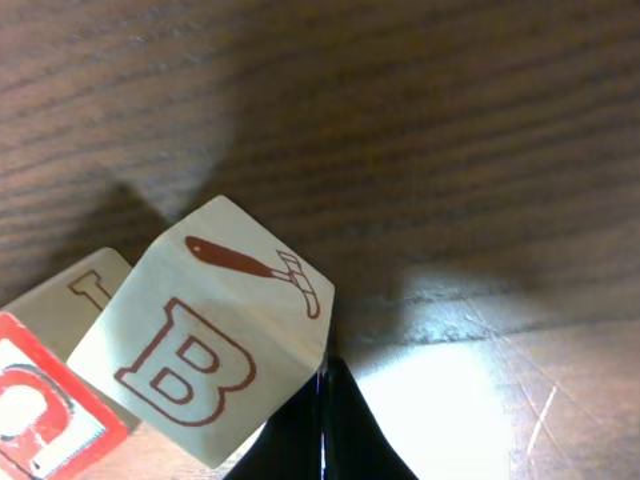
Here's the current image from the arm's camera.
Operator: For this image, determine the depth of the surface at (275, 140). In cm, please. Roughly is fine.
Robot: 8 cm
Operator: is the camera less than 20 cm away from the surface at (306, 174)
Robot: yes
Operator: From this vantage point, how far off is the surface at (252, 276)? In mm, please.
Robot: 72 mm
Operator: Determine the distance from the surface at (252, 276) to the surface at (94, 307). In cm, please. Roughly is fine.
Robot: 3 cm
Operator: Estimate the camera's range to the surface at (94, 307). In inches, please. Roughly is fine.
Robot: 3 in
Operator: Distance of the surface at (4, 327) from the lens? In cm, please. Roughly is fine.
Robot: 7 cm
